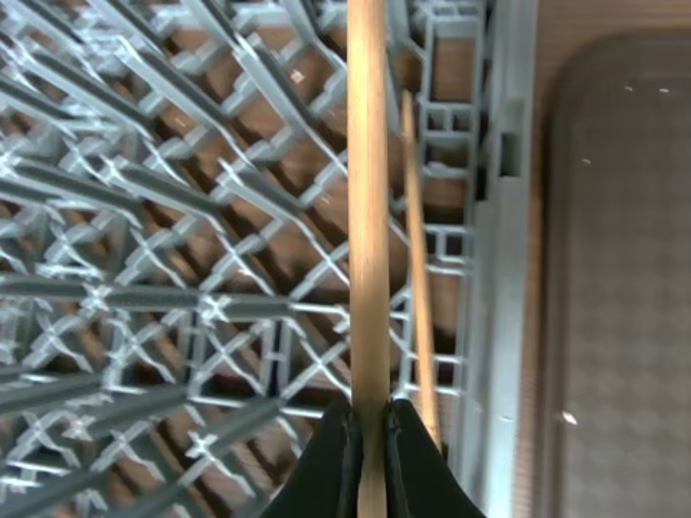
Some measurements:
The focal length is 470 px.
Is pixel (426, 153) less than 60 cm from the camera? yes
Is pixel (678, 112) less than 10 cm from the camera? no
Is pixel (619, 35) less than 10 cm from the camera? no
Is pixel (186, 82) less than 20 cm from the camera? no
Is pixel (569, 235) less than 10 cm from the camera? no
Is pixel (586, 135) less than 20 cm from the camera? no
